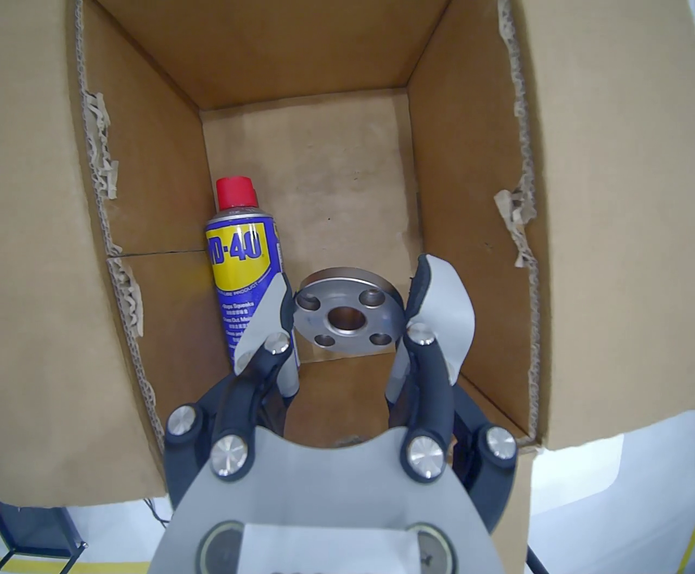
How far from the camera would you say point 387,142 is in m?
0.271

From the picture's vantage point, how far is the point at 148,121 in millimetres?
172

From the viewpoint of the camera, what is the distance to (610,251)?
0.428ft

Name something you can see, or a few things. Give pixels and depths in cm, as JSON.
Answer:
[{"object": "round metal flange", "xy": [348, 318], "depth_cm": 12.0}]

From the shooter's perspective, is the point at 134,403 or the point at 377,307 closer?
the point at 377,307

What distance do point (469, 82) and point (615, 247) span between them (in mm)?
134

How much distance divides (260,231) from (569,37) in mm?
234

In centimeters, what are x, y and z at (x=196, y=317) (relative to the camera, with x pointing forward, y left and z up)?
(20.5, 11.3, -3.2)

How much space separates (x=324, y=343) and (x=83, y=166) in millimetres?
151

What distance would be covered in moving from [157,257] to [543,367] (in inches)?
9.79

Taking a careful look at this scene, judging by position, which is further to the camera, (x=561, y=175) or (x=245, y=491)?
(x=561, y=175)

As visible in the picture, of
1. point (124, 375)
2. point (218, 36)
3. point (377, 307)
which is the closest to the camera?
point (377, 307)

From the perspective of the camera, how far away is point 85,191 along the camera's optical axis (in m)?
0.123

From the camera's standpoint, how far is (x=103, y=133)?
0.432 feet

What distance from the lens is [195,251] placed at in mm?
216

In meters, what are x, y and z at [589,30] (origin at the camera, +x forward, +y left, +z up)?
(0.116, -0.135, 0.132)

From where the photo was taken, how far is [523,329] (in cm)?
15.0

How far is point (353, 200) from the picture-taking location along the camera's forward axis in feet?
0.913
